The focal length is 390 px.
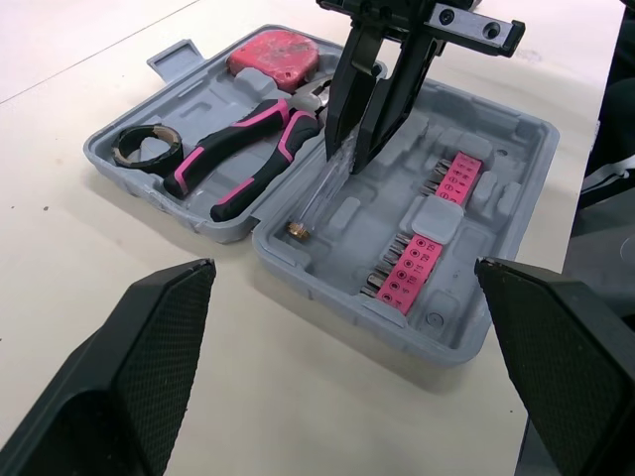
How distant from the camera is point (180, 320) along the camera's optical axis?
78 mm

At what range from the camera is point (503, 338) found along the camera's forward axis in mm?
90

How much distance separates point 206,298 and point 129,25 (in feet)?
1.304

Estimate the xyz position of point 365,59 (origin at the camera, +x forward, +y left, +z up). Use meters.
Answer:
(0.213, -0.027, 0.098)

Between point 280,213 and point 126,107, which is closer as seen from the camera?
point 280,213

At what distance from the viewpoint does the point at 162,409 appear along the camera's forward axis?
0.230 ft

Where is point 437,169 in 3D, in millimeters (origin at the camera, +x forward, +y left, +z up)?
(245, -76, 43)

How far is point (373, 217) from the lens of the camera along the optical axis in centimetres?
22.4

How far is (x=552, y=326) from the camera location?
0.233 feet

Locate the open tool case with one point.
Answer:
(495, 129)

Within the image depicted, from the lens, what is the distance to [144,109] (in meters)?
0.266

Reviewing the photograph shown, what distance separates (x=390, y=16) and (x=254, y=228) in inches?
4.78

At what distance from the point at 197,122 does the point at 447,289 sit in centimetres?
20.0

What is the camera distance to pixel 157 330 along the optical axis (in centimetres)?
6.8

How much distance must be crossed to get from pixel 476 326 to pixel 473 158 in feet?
0.394

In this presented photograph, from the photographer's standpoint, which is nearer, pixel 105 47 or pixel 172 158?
pixel 172 158

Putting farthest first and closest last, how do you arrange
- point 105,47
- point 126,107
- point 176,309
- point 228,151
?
point 105,47 → point 126,107 → point 228,151 → point 176,309

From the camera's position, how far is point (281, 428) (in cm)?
16.5
